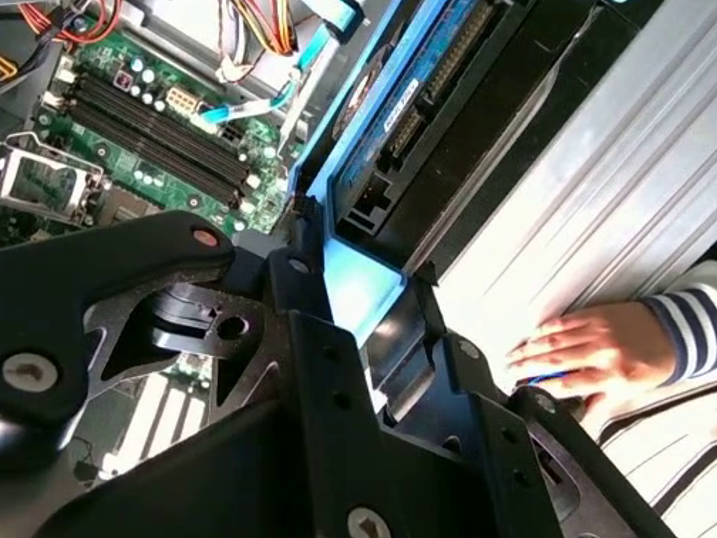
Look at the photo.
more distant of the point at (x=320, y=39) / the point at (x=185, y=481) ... the point at (x=320, y=39)
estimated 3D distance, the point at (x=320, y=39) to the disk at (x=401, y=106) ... 20.5 cm
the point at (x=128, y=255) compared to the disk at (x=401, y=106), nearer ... the point at (x=128, y=255)
